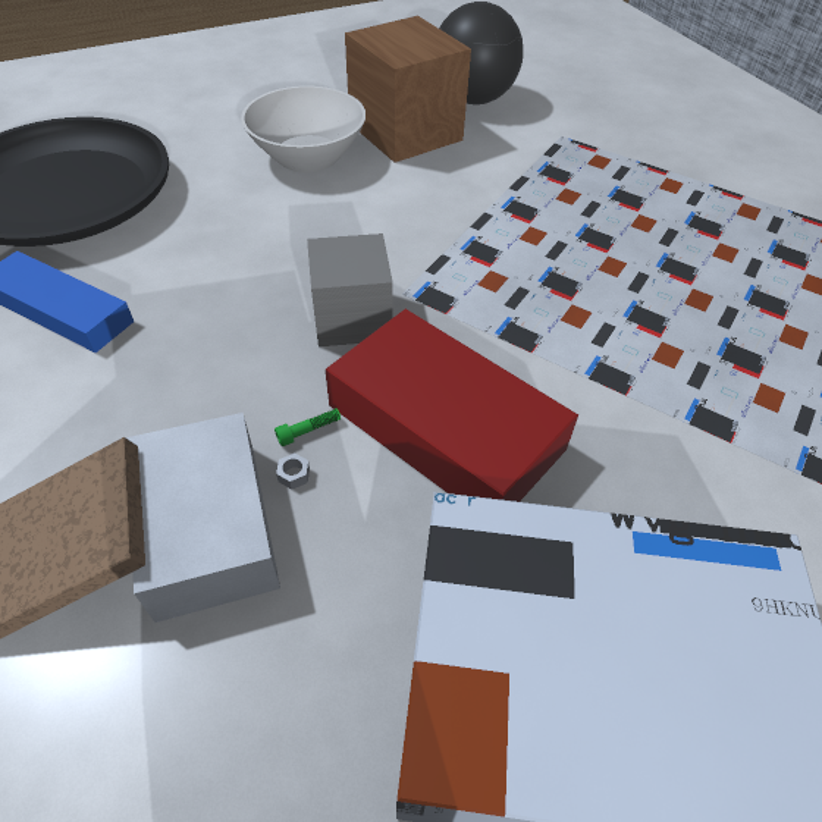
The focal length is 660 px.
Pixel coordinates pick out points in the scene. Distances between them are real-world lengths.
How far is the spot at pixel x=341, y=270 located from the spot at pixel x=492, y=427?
Around 11.0 cm

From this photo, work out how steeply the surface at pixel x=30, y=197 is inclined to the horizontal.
Around 0°

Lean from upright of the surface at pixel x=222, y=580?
Around 0°

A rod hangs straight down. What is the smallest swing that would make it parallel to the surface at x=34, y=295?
Around 90°

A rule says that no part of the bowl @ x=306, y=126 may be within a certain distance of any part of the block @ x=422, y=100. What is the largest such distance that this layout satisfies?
Around 0.6 cm

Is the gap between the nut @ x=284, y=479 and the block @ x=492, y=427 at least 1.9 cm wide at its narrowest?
Yes

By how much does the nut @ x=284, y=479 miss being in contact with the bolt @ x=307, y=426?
Around 0.8 cm

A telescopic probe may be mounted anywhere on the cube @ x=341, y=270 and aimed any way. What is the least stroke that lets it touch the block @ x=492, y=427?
Around 0.8 cm

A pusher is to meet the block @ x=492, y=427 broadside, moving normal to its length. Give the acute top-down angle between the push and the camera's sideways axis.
Around 50°

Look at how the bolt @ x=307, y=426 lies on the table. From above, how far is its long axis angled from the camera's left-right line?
Around 28°

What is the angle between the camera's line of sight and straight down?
Around 39°

